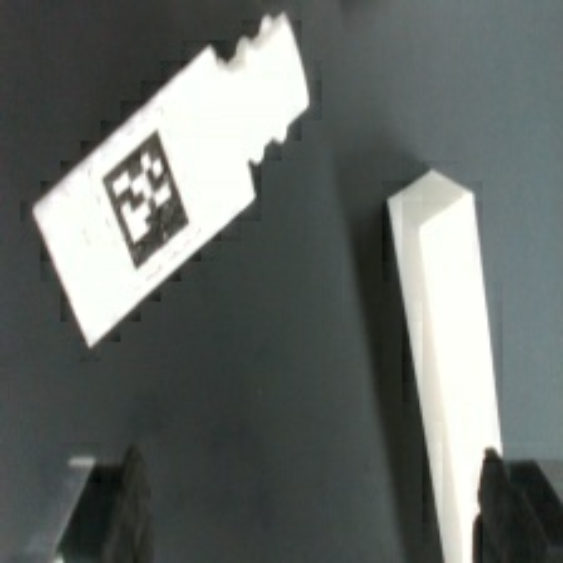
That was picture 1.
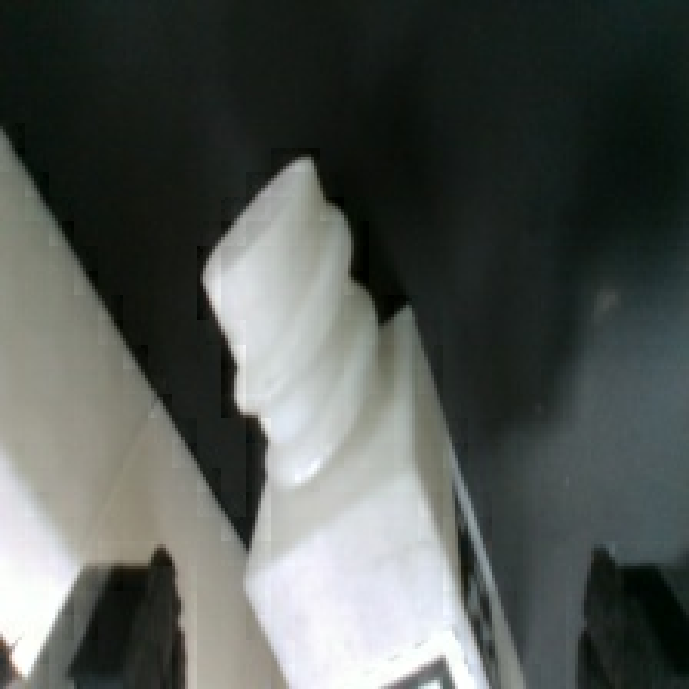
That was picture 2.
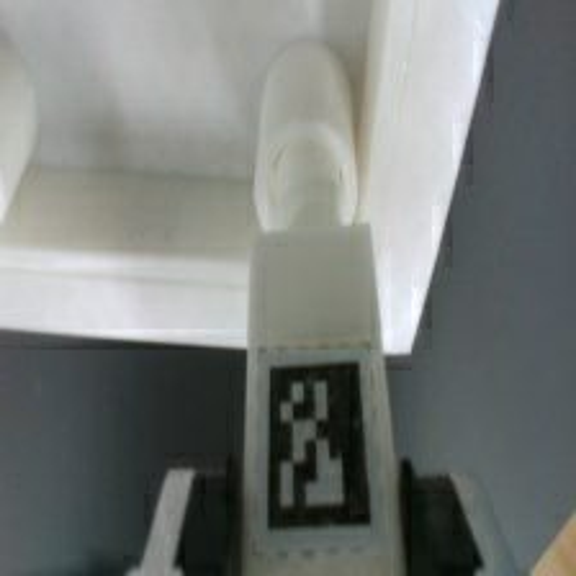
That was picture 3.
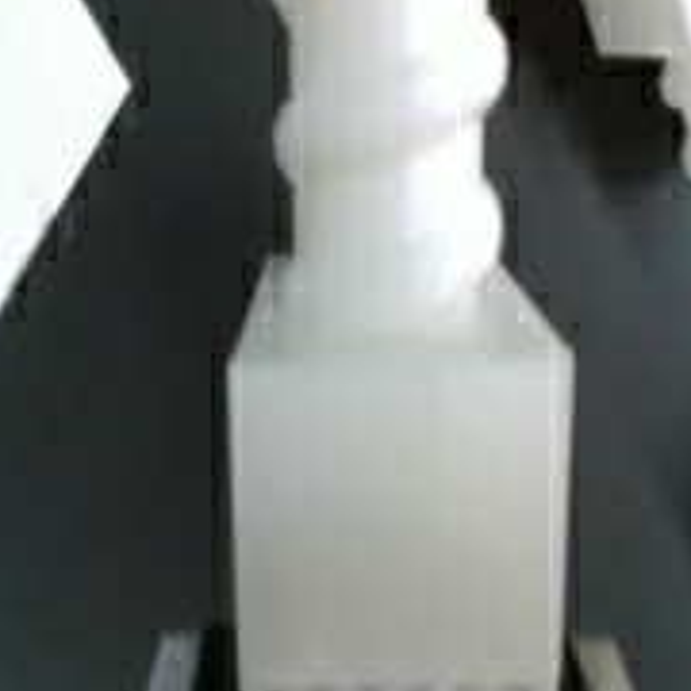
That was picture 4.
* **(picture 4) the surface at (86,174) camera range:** 11.2 cm
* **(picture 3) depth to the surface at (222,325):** 15.9 cm
